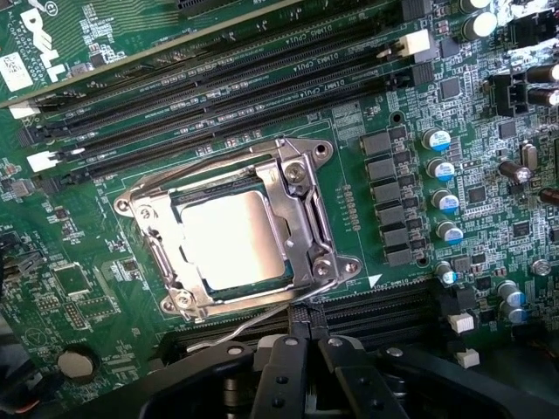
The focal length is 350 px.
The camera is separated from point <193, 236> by 0.154 m.
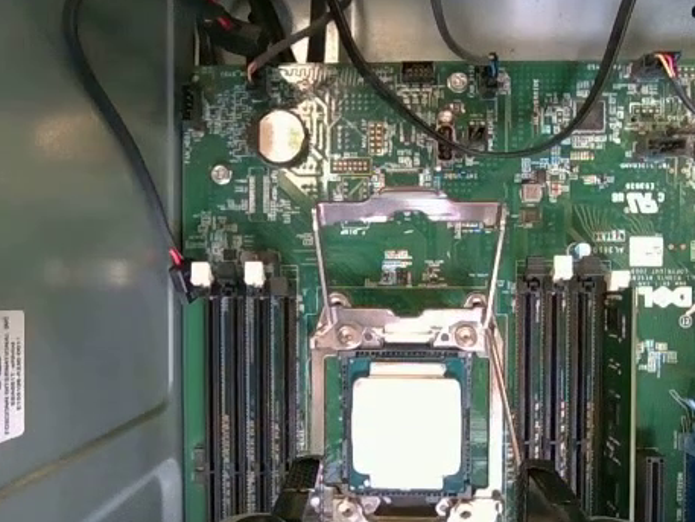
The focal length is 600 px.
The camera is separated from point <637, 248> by 0.230 m.
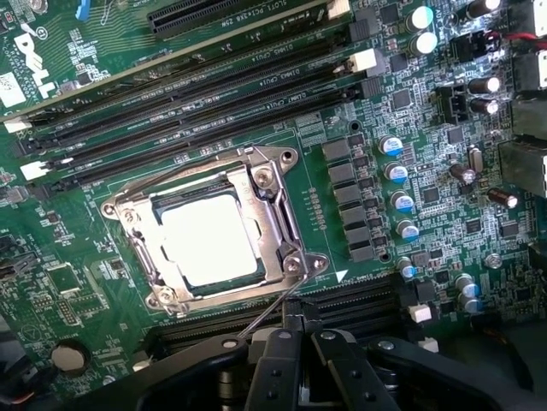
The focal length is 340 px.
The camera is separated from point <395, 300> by 0.168 m.
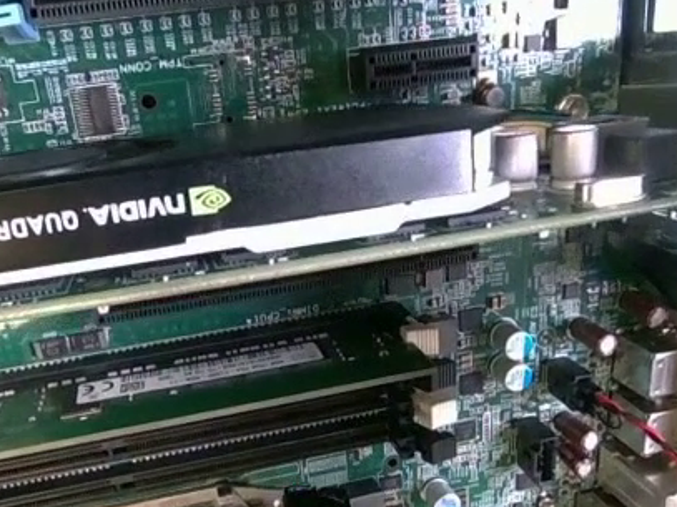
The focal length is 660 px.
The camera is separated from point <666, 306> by 0.192 m.
